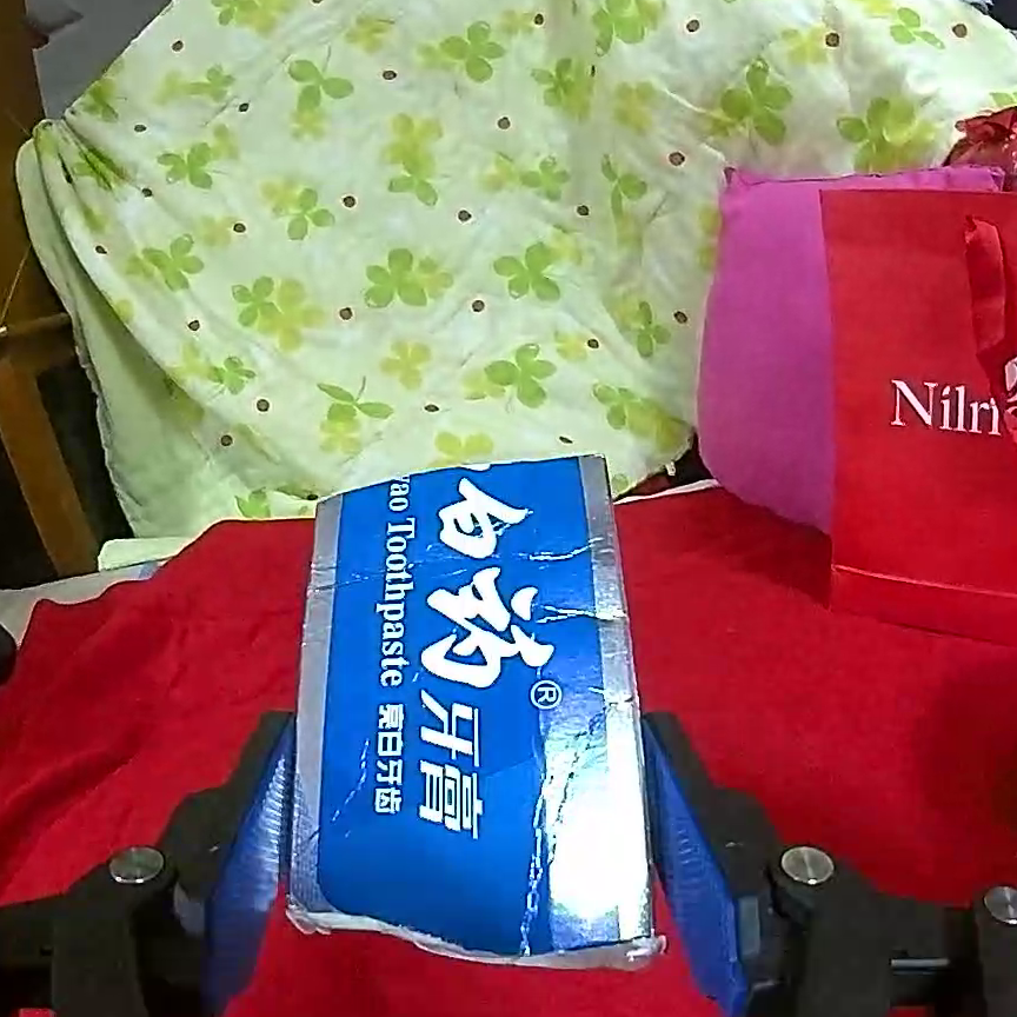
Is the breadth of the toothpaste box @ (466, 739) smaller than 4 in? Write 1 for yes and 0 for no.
1
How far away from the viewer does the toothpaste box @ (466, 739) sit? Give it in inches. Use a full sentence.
The toothpaste box @ (466, 739) appears at a camera distance of 4.0 in.
